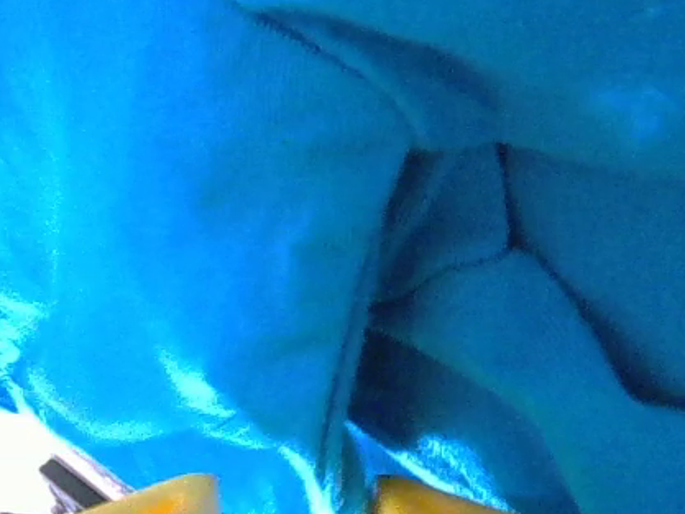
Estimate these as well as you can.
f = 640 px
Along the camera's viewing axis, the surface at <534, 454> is 3.2 inches out.
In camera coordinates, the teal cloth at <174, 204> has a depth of 3.5 inches.
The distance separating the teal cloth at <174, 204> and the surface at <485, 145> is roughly 1.7 inches.
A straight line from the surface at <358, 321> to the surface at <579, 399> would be 1.1 inches long.
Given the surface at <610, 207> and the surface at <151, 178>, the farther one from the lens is the surface at <151, 178>.
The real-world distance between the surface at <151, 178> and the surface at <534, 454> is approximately 2.5 inches.
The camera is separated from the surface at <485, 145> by 2.8 inches.
